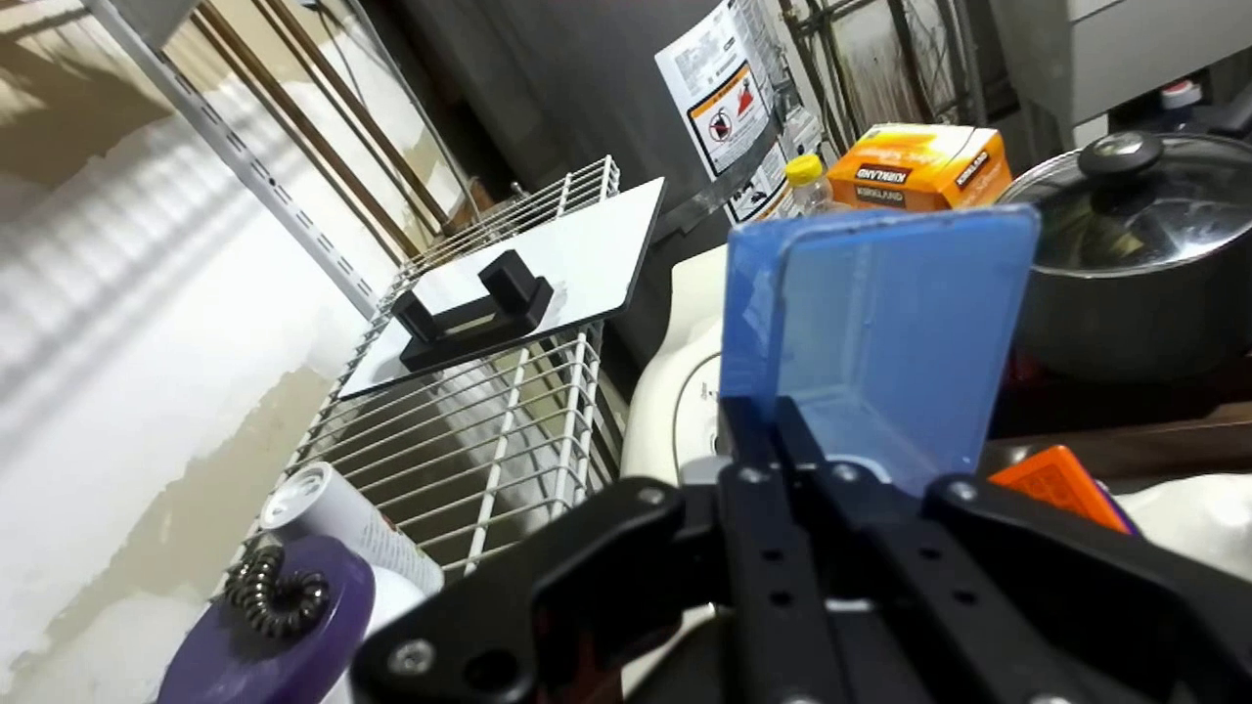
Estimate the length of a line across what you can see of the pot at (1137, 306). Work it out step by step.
Actual span ≈ 18.9 cm
Edges: (1125, 132), (1125, 381)
Span in pixels = 381 - 132 = 249 px
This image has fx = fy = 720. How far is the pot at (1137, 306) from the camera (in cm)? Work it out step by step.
Distance = focal length · actual span / span in pixels = 720 · 18.9 / 249 = 54.7 cm
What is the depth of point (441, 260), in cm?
85.6
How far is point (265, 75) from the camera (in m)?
0.802
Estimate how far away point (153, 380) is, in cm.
56.0
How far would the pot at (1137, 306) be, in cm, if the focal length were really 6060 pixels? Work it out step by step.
Distance = focal length · actual span / span in pixels = 6060 · 18.9 / 249 = 460.0 cm
